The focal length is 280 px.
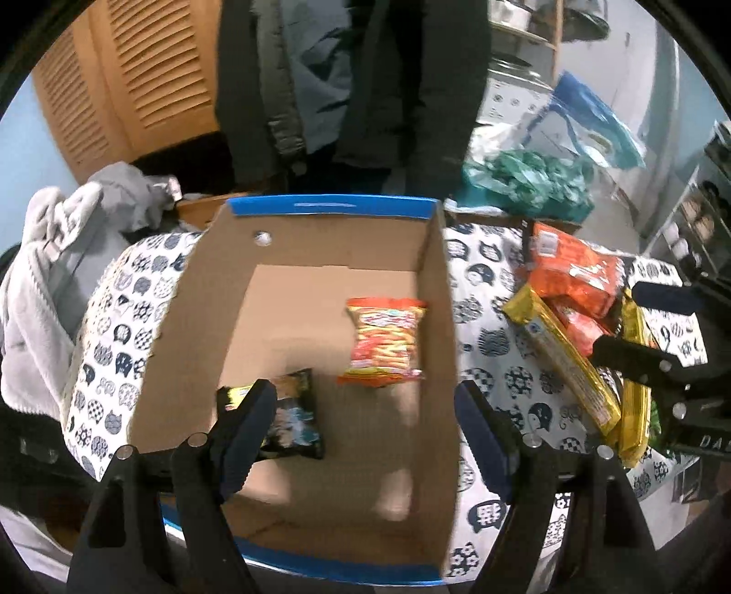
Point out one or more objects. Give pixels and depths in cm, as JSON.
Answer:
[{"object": "orange snack bag", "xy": [385, 340], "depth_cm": 24.5}, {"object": "cat-print cloth", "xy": [493, 329], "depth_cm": 28.3}, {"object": "black snack bag", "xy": [297, 420], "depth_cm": 23.2}, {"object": "cardboard box", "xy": [334, 204], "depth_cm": 26.2}]

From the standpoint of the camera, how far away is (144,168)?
23.90 inches

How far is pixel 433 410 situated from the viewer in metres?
0.21

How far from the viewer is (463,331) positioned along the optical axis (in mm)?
288

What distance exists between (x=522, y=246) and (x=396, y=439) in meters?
0.26

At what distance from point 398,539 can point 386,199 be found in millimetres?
311

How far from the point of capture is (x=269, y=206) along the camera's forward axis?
10.55 inches

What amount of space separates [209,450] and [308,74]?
1.831 feet

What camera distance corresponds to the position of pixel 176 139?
0.50 metres

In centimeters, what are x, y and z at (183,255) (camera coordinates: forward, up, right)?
(36.9, 8.3, -28.4)

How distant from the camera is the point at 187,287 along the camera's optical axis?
217 millimetres

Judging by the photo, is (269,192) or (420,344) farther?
(269,192)

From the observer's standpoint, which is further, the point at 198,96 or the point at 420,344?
the point at 198,96

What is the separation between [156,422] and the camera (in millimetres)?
166

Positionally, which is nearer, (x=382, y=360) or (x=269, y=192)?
(x=382, y=360)

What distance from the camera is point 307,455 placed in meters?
0.22

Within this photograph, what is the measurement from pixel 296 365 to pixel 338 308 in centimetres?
8.0

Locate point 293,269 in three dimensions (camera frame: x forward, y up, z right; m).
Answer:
(0.348, 0.050, -0.090)
